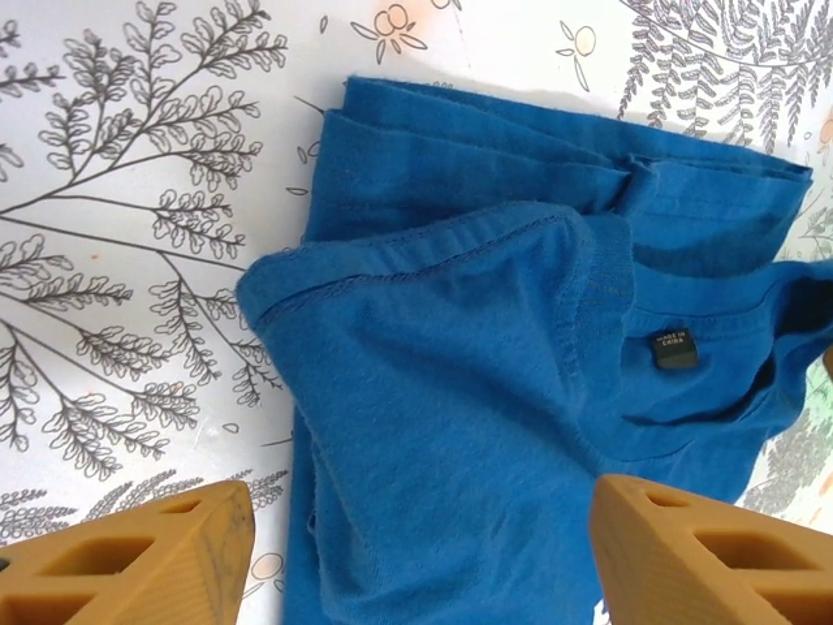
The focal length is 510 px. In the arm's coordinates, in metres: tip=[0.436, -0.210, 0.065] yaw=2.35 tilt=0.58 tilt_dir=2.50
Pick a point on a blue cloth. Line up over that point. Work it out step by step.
Blue cloth: at (456, 392)
Where the gripper would land: (367, 447)
Error right in the picture ≈ 0.024 m
Error up in the picture ≈ 0.006 m
Picture right, in the arm's axes = (cos(yaw), sin(yaw)) = (cos(2.35), sin(2.35)) = (-0.703, 0.711)
Picture up, in the arm's axes = (-sin(yaw), cos(yaw)) = (-0.711, -0.703)
Move = error right × picture right + error up × picture up = 0.024 × (-0.703, 0.711) + 0.006 × (-0.711, -0.703) = (-0.021, 0.013) m
New position = tip + move = (0.436, -0.210) + (-0.021, 0.013) = (0.415, -0.197) m
Distance to move = √((-0.021)² + 0.013²) = 0.025 m
Lined up to begin with (within 0.02 m)? 0.025 ≥ 0.02, so no
